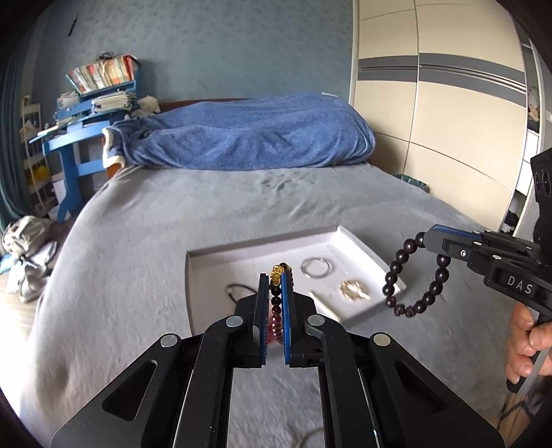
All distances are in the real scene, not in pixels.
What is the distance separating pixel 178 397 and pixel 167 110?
1738 millimetres

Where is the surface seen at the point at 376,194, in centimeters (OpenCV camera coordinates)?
(36.7, -12.0, 70.8)

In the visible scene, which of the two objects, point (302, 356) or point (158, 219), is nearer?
point (302, 356)

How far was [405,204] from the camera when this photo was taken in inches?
25.51

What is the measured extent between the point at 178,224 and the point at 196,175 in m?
0.410

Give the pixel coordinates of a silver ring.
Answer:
[316,268]

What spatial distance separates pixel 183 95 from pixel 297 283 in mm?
1680

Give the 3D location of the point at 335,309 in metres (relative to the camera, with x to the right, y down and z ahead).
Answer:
(0.083, 0.116, 0.276)

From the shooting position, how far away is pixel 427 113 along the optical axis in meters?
1.051

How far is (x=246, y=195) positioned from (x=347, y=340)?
22.48 inches

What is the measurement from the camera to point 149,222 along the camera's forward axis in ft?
1.478

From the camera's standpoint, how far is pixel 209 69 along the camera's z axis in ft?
4.175

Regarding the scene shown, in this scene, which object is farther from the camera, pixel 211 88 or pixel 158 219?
pixel 211 88

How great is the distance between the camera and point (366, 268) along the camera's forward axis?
1.150ft

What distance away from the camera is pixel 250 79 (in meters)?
1.430

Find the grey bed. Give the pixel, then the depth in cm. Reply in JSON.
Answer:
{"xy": [138, 241], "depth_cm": 38.1}

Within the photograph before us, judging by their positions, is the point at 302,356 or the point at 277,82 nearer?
the point at 302,356

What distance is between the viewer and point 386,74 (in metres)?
1.286

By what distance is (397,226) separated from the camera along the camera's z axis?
50.6 centimetres
